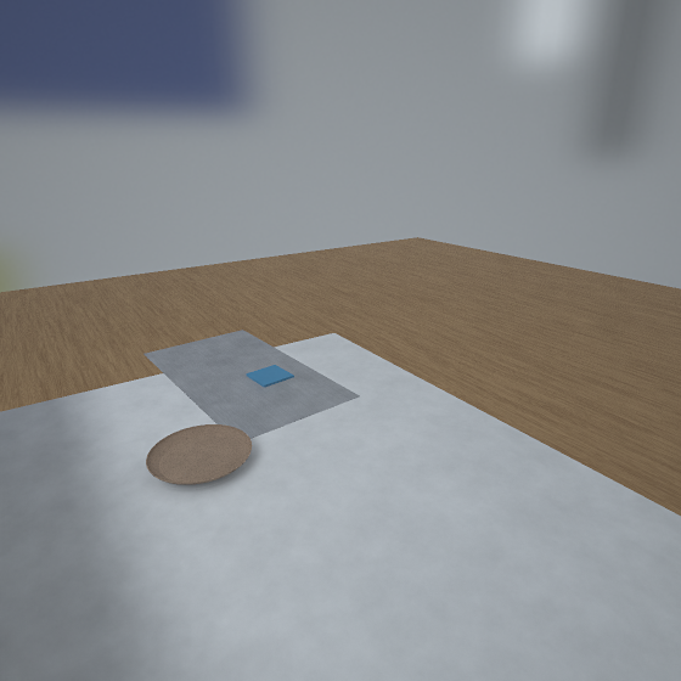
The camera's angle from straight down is 69 deg.
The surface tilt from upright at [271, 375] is 89 deg.
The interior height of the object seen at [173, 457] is 13 mm.
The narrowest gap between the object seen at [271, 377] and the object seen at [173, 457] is 187 mm.
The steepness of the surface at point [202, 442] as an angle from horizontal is 1 deg.
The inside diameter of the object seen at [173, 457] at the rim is 165 mm.
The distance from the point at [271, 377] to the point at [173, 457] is 326 mm.
